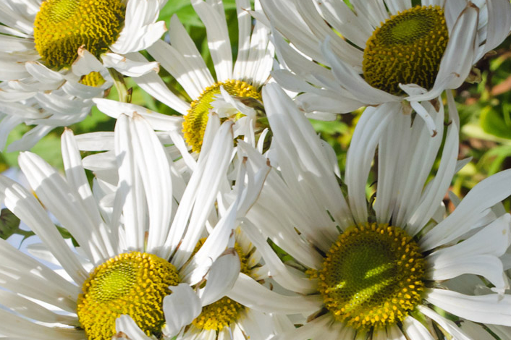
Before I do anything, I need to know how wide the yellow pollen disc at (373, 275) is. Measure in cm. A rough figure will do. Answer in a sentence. The yellow pollen disc at (373, 275) is approximately 2 centimetres in width.
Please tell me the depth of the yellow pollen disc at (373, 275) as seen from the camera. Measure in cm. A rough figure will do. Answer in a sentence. As far as I can tell, the yellow pollen disc at (373, 275) is 21 centimetres from the camera.
